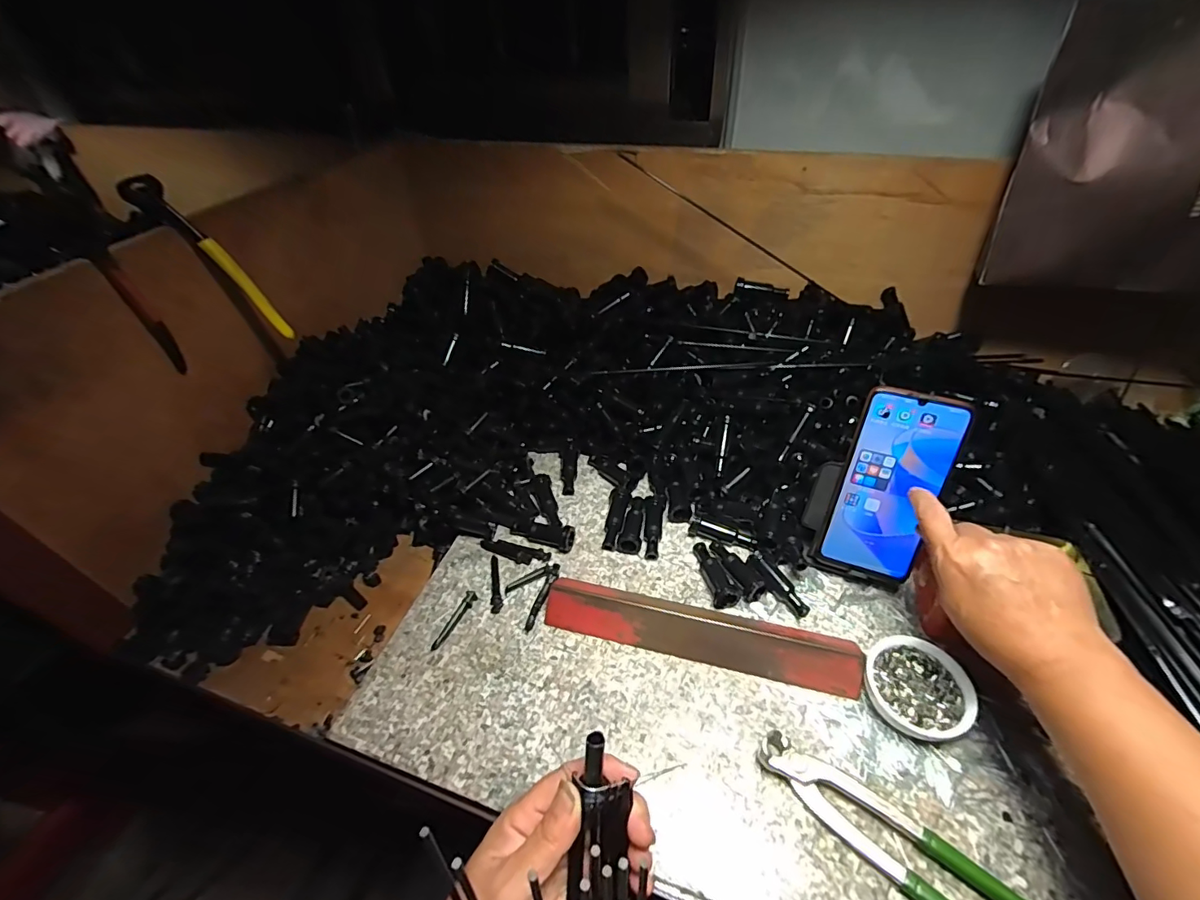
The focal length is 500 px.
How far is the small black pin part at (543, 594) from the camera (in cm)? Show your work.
Edge pixels: (555, 563), (530, 631)
True span ≈ 6.7 cm
Apparent span = √((555 − 530)² + (631 − 563)²) = 72 px
Distance from the camera = focal length × true span / apparent span = 500 × 6.7 / 72 = 46.5 cm
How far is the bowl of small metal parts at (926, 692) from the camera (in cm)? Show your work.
Edge pixels: (864, 687), (974, 688)
True span ≈ 8.4 cm
Apparent span = √((974 − 864)² + (688 − 687)²) = 110 px
Distance from the camera = focal length × true span / apparent span = 500 × 8.4 / 110 = 38.2 cm
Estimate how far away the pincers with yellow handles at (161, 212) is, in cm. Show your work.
Edge pixels: (118, 182), (296, 337)
True span ≈ 22.0 cm
Apparent span = √((296 − 118)² + (337 − 182)²) = 236 px
Distance from the camera = focal length × true span / apparent span = 500 × 22.0 / 236 = 46.6 cm
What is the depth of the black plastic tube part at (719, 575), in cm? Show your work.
Edge pixels: (702, 542), (728, 608)
True span ≈ 6.6 cm
Apparent span = √((728 − 702)² + (608 − 542)²) = 71 px
Distance from the camera = focal length × true span / apparent span = 500 × 6.6 / 71 = 46.5 cm
